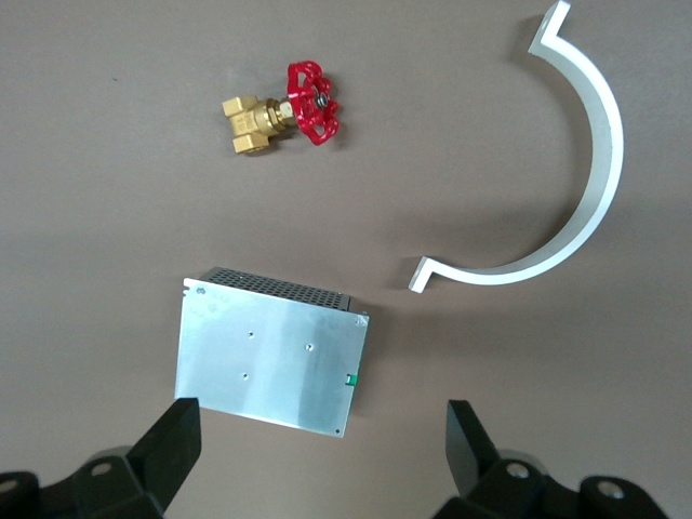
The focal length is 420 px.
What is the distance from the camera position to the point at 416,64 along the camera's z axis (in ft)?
0.921

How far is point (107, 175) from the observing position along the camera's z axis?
315mm

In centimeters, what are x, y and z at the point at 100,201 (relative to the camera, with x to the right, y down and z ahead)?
(-19.2, -4.8, 32.0)

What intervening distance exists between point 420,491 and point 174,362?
0.235 m

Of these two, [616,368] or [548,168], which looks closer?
[548,168]

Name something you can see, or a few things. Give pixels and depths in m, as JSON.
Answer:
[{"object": "red-handled brass valve", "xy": [284, 110], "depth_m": 0.267}, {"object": "box", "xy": [271, 362], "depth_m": 0.297}, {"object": "white curved bracket", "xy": [584, 207], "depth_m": 0.284}]

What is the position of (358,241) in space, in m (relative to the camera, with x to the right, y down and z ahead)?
(0.007, -0.017, 0.312)

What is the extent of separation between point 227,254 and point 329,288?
8.2 centimetres

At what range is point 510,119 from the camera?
284 millimetres

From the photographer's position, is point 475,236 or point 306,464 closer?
point 475,236

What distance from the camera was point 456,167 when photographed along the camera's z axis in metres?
0.294

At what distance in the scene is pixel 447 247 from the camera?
307 millimetres

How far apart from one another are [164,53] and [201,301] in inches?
6.91

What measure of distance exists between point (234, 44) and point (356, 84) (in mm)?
89

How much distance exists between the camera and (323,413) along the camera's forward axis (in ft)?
0.994

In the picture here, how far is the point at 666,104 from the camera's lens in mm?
275

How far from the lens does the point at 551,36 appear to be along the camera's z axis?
0.812 feet
